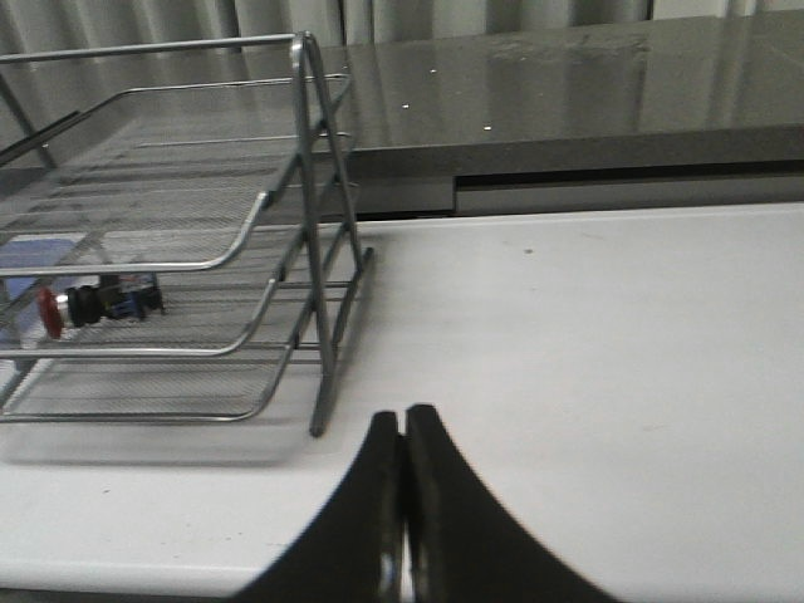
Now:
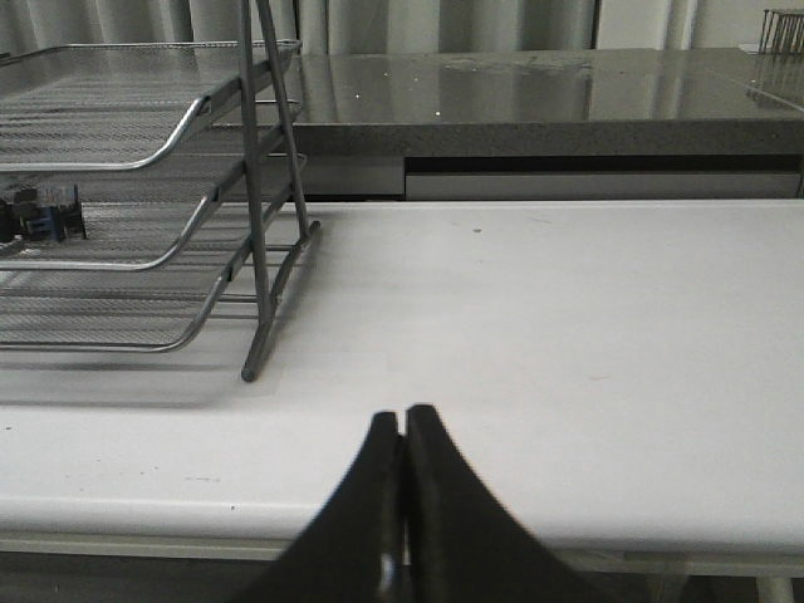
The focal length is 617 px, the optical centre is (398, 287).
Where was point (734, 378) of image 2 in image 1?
[789, 432]
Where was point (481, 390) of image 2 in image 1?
[536, 446]
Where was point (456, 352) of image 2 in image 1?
[511, 401]
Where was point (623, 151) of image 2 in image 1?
[680, 160]
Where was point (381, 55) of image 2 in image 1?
[427, 42]
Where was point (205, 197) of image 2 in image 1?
[272, 279]
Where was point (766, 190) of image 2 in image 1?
out of view
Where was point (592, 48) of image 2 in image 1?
[648, 18]
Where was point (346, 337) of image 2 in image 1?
[404, 384]
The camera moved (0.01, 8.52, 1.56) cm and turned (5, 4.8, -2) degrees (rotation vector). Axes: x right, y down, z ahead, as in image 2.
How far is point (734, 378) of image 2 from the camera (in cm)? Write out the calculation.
Match in image 1: (789, 432)
Lens distortion: small
Corrected for the turn = (789, 432) rotated by (-5, -4.8, 2) degrees = (723, 494)
Parallax in y = 494 − 378 = 116 px
Pixels from centre = 494 − 287 = 207 px
Depth = (focal length × move down − pixels from centre × move ahead) / parallax = (617 × 8.52 − 207 × 1.56) / 116 = (5256.84 − 322.92) / 116 = 4933.92 / 116 = 42.5 cm
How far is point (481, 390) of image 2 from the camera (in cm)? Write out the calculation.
Match in image 1: (536, 446)
Lens distortion: small
Corrected for the turn = (536, 446) rotated by (-5, -4.8, 2) degrees = (479, 506)
Parallax in y = 506 − 390 = 116 px
Pixels from centre = 506 − 287 = 219 px
Depth = (focal length × move down − pixels from centre × move ahead) / parallax = (617 × 8.52 − 219 × 1.56) / 116 = (5256.84 − 341.64) / 116 = 4915.2 / 116 = 42.4 cm
